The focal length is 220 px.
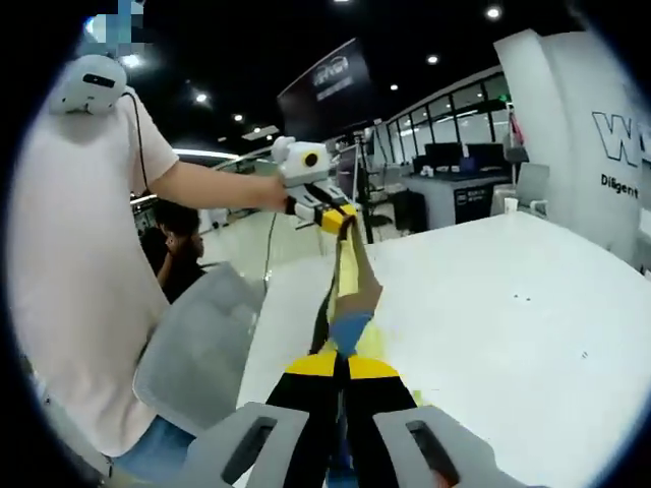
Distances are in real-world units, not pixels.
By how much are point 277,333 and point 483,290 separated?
478 millimetres

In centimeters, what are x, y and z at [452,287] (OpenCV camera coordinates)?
(26.9, 7.6, 45.4)

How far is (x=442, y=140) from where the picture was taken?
4057 mm

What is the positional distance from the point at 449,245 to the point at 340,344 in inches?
25.61

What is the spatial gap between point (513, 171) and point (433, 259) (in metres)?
2.279

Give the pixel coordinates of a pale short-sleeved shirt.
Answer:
(71,264)

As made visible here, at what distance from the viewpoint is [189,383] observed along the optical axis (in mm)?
262

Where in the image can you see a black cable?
(269, 237)

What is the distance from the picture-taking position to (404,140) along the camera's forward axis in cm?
566.1

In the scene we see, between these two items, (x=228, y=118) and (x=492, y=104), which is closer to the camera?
(x=492, y=104)

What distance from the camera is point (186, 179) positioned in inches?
13.00

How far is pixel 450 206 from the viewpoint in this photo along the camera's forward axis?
2.054 meters

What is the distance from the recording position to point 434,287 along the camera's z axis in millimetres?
472

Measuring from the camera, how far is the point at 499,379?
0.693ft

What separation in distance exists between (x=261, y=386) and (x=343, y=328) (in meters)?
0.297

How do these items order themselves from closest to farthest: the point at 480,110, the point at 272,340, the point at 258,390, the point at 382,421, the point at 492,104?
the point at 382,421
the point at 258,390
the point at 272,340
the point at 492,104
the point at 480,110

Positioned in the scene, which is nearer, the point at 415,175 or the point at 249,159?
the point at 415,175

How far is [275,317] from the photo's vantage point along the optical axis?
0.500 meters

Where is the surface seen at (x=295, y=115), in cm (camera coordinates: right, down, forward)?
(-19.8, -65.6, 84.6)

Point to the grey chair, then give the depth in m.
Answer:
(193, 356), 0.309 m
